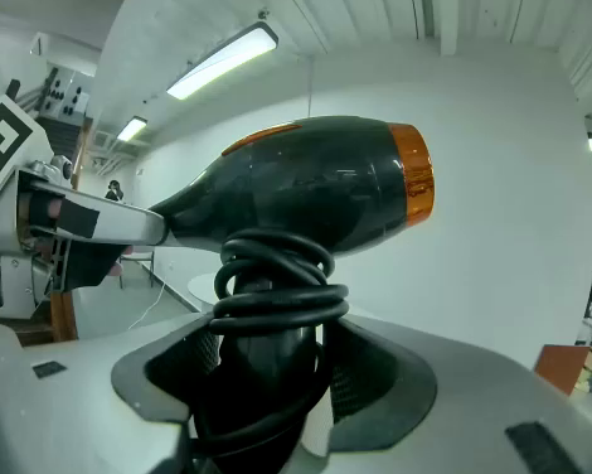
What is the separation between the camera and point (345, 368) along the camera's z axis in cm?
8.9

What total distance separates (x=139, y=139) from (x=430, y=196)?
14.842ft

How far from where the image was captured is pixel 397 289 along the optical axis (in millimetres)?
986

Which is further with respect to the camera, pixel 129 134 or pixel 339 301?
pixel 129 134

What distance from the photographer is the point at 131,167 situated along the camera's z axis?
129.49 inches

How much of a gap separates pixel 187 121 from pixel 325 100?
6.842 ft

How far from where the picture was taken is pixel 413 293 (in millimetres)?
943

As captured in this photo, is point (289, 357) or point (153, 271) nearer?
point (289, 357)

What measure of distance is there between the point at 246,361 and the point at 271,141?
0.116 meters

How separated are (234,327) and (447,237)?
1120 mm

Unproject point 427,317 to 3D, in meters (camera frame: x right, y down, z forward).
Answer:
(0.708, 0.430, 0.901)

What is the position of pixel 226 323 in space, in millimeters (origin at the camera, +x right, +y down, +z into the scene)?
(-33, 42, 84)

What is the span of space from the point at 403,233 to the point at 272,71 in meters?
1.733

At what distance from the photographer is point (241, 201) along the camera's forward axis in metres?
0.100

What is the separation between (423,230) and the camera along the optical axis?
91.9 centimetres

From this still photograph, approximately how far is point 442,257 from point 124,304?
2967 mm

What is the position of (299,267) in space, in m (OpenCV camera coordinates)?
(0.002, 0.015, 0.094)

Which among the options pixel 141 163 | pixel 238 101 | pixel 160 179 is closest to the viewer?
pixel 238 101

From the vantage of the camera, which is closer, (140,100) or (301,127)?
(301,127)

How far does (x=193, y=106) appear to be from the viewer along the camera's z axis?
1984mm

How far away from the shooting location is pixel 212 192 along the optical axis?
10.3 centimetres

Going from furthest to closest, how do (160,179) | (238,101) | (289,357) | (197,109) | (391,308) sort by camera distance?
(160,179)
(197,109)
(238,101)
(391,308)
(289,357)

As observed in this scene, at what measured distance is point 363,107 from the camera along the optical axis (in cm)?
103.8
